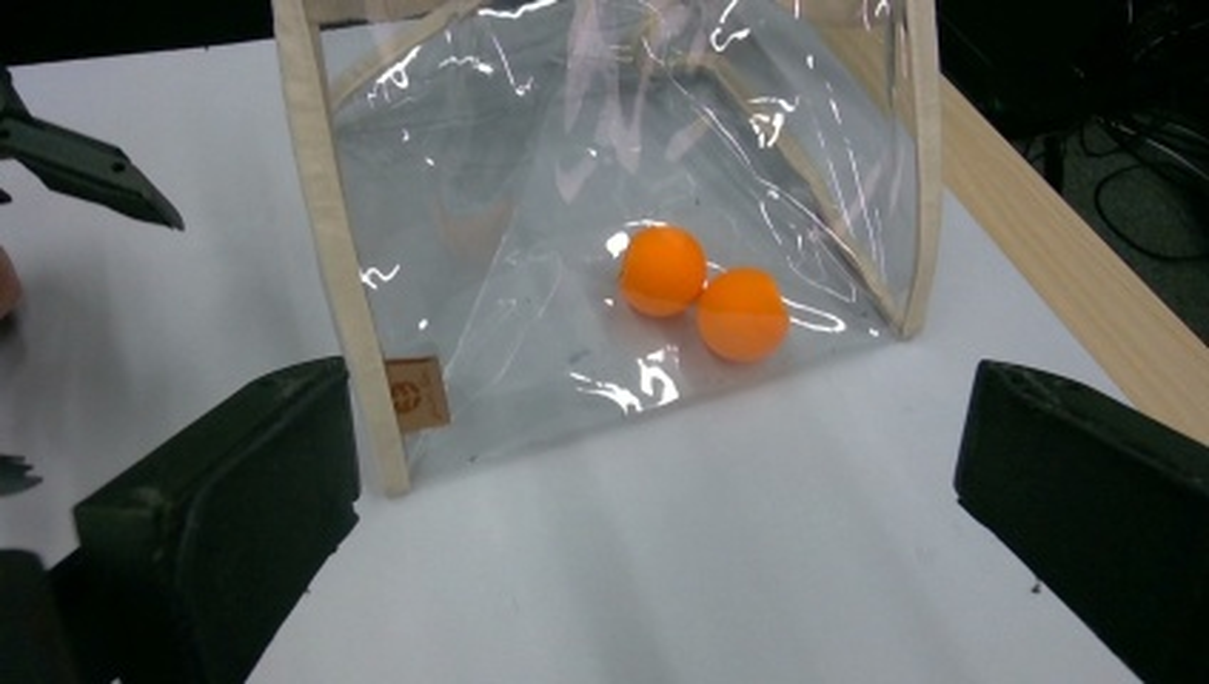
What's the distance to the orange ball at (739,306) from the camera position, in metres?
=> About 0.262 metres
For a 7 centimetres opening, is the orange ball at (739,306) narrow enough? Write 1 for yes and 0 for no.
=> 1
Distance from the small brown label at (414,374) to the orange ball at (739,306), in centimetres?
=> About 13.5 centimetres
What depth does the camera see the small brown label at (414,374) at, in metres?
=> About 0.209 metres
